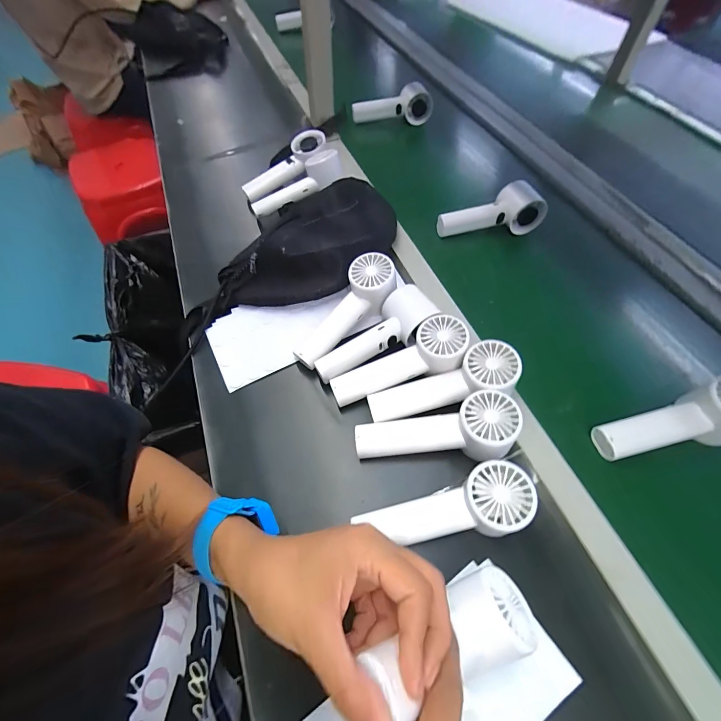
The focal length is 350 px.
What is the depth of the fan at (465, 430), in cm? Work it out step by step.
Edges: (355, 426), (522, 426)
True span ≈ 16.3 cm
Apparent span = 522 - 355 = 167 px
Distance = focal length × true span / apparent span = 350 × 16.3 / 167 = 34.2 cm
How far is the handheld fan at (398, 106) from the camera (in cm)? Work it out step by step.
Edges: (353, 121), (430, 94)
True span ≈ 16.0 cm
Apparent span = √((430 - 353)² + (121 - 94)²) = 82 px
Distance = focal length × true span / apparent span = 350 × 16.0 / 82 = 68.3 cm
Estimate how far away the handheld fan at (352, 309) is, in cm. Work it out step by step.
Edges: (388, 256), (302, 363)
True span ≈ 16.2 cm
Apparent span = √((388 - 302)² + (363 - 256)²) = 137 px
Distance = focal length × true span / apparent span = 350 × 16.2 / 137 = 41.4 cm
